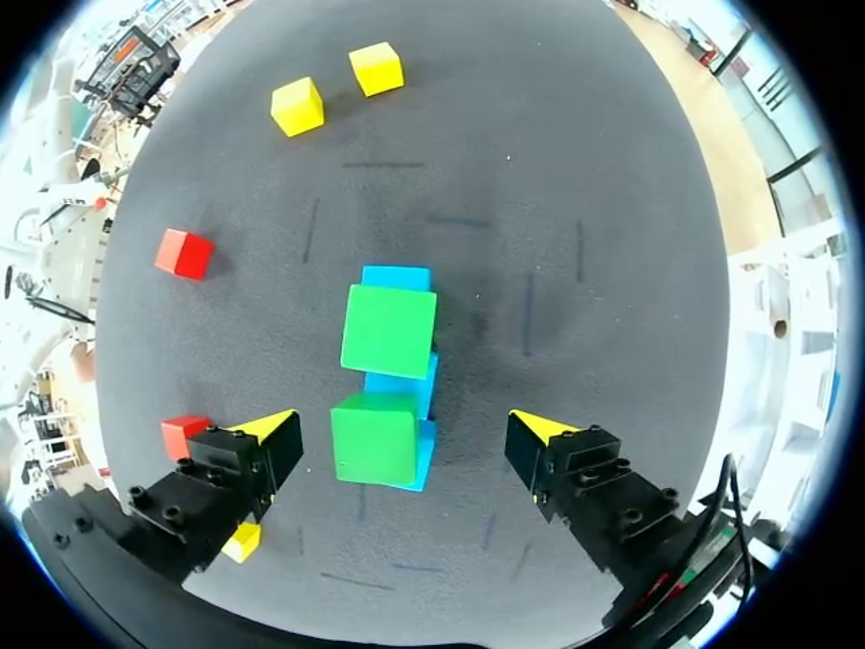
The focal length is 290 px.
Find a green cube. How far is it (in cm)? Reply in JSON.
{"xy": [388, 321], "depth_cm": 9.4}
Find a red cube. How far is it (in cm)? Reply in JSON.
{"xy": [184, 253], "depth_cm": 14.3}
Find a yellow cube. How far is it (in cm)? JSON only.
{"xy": [385, 77], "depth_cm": 15.1}
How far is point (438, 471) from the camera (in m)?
0.145
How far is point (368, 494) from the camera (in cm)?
14.7
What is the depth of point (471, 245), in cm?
15.1
